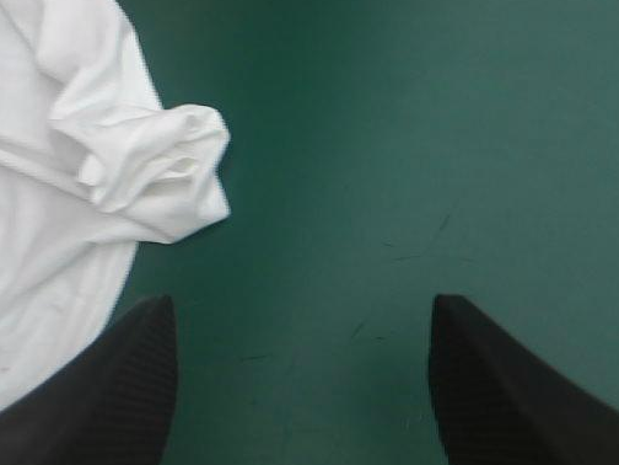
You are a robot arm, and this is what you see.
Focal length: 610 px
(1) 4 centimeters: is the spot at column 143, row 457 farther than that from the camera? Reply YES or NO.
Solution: YES
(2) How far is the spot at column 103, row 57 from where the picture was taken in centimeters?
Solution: It's roughly 42.1 centimeters from the lens.
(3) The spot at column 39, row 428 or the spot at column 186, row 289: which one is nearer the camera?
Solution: Looks like the spot at column 39, row 428.
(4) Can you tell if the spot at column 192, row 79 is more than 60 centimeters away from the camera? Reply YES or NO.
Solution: NO
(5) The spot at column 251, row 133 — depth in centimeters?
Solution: It's 40.8 centimeters away.
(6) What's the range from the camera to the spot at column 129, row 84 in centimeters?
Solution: 42.4 centimeters or so.
